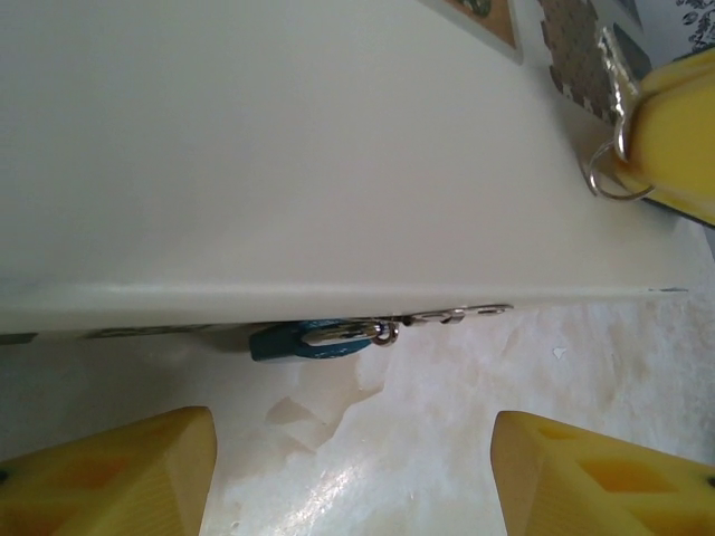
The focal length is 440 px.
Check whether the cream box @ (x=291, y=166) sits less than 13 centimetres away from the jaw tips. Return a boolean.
true
